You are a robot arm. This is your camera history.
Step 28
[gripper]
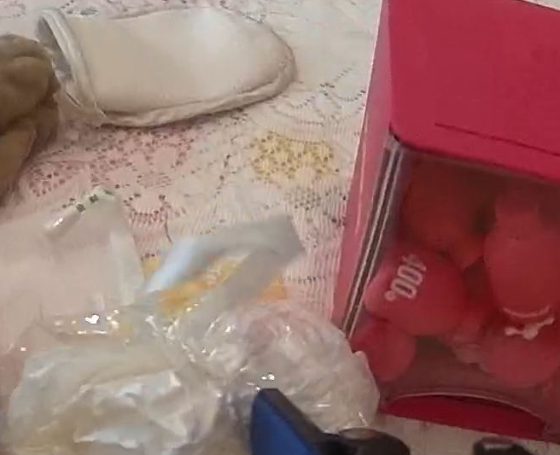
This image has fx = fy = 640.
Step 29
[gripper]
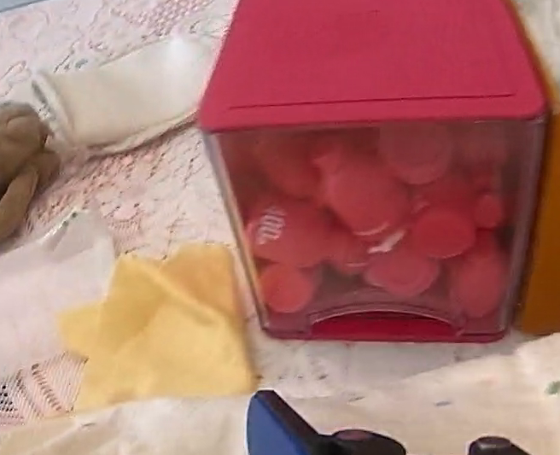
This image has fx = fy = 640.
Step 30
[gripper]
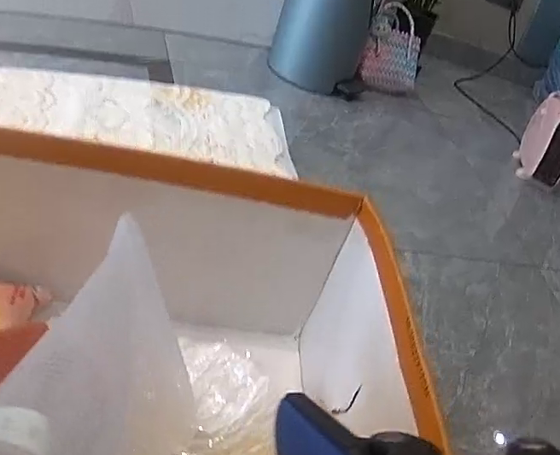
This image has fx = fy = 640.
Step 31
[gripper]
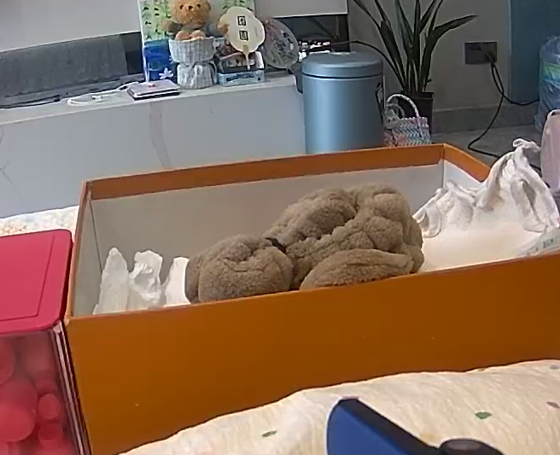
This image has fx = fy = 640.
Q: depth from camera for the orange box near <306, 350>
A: 11.7 inches
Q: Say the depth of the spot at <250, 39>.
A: 79.2 inches
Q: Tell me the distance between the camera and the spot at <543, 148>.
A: 75.0 inches
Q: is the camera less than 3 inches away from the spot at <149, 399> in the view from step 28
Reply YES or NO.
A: NO
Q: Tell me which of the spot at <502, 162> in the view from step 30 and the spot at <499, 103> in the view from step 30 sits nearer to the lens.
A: the spot at <502, 162> in the view from step 30
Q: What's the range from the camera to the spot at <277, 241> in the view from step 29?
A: 9.8 inches
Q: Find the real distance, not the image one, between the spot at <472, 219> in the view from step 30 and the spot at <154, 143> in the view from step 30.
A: 42.5 inches
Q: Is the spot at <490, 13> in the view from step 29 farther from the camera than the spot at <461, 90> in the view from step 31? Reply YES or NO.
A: NO
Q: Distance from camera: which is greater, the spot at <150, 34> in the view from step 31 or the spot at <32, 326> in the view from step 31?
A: the spot at <150, 34> in the view from step 31
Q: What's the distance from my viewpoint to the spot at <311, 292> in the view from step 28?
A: 10.5 inches
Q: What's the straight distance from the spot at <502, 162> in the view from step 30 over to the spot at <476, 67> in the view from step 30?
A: 26.1 inches
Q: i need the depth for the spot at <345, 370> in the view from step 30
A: 12.2 inches
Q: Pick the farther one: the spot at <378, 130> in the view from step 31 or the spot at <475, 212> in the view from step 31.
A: the spot at <378, 130> in the view from step 31
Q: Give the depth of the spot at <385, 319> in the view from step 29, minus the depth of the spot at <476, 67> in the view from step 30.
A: -78.0 inches
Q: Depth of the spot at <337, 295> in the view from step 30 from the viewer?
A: 13.4 inches
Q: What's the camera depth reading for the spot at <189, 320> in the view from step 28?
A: 6.0 inches
